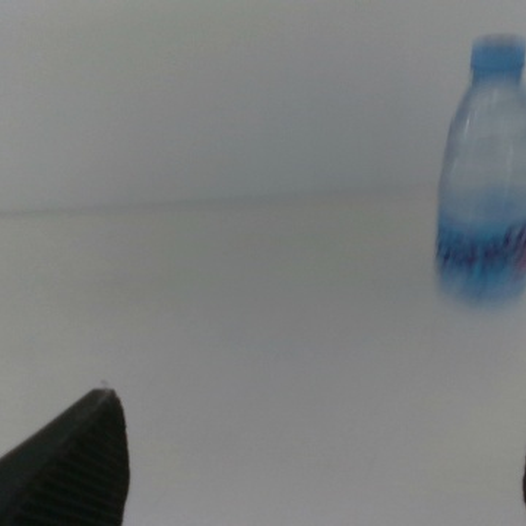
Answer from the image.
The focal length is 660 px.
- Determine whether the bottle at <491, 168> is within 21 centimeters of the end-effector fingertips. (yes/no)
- no
